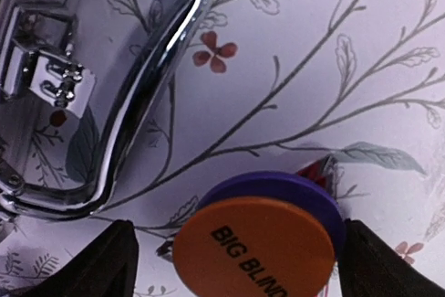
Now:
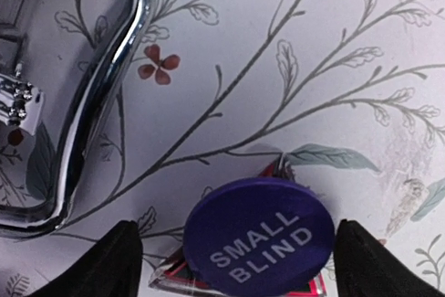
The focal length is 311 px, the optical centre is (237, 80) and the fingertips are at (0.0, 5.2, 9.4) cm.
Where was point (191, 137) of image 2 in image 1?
[242, 128]
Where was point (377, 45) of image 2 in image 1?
[434, 45]
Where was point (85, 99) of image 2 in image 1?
[136, 83]
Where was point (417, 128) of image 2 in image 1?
out of view
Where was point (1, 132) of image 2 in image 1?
[43, 112]
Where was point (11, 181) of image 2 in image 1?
[49, 162]
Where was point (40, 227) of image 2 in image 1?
[78, 209]
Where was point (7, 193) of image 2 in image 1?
[45, 173]
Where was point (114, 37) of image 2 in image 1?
[172, 21]
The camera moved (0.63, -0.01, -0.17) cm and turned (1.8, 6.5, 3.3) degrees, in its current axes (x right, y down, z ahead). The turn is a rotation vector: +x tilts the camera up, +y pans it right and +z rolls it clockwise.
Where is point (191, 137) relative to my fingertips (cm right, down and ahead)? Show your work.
In image 1: (242, 128)
Lens distortion: too large to triangulate
Depth by eye ≈ 9.3 cm
Right of the camera = (x - centre x) × depth / focal length = (191 - 237) × 9.3 / 311 = -1.4 cm
Down from the camera = (y - centre y) × depth / focal length = (137 - 80) × 9.3 / 311 = 1.7 cm
Offset = (right, down, depth) - fingertips = (-1.4, 1.7, 9.3) - (0.0, 5.2, 9.4) = (-1.4, -3.5, -0.1) cm
Between the fingers? no
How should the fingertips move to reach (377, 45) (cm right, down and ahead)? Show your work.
In image 1: (434, 45)
Lens distortion: too large to triangulate
Depth by eye ≈ 8.9 cm
Right of the camera ≈ 4.3 cm
Down from the camera ≈ -1.1 cm
Offset = (right, down, depth) - fingertips = (4.3, -1.1, 8.9) - (0.0, 5.2, 9.4) = (4.3, -6.3, -0.5) cm
Between the fingers? no
